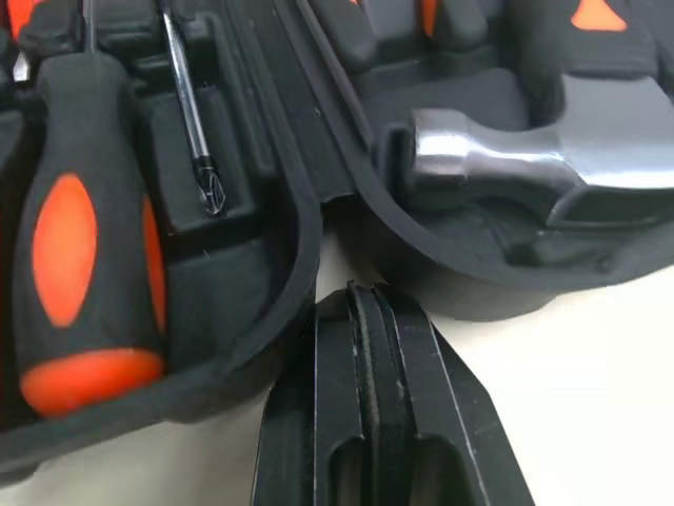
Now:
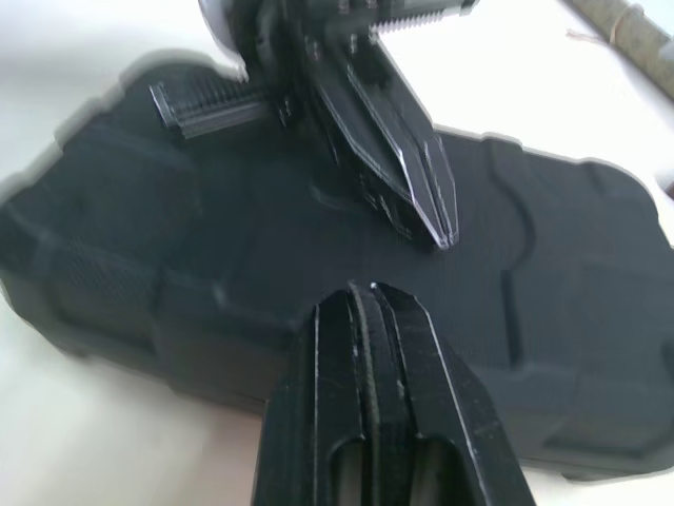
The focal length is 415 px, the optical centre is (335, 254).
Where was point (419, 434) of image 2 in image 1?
on the gripper
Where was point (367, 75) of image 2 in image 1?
out of view
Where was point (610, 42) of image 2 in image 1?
out of view
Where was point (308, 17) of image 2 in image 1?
out of view
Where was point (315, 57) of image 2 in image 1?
out of view
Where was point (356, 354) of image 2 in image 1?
on the gripper
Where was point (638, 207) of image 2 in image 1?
out of view
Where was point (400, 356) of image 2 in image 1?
on the gripper
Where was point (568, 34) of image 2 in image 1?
out of view
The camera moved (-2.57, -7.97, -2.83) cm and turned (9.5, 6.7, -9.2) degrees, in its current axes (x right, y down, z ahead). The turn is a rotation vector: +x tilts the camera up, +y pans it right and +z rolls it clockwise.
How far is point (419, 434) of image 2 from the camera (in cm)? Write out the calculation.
Match in image 1: it moves with the camera, so can't triangulate
Depth: about 5.5 cm
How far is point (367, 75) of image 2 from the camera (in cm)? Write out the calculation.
Match in image 1: out of view, so can't triangulate
Depth: about 12.5 cm
